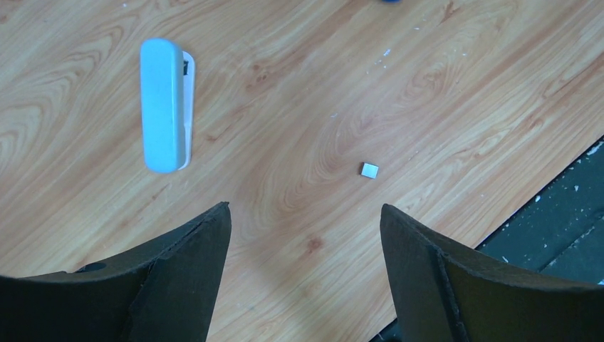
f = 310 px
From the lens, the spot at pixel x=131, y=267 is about 0.073 meters away.
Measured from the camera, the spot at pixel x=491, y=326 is 0.062 meters away.
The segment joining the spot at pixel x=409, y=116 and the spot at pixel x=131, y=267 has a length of 0.280 meters.
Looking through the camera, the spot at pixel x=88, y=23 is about 0.271 meters away.
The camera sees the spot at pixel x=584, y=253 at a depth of 0.321 meters.
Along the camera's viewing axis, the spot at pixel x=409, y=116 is 0.301 meters out.
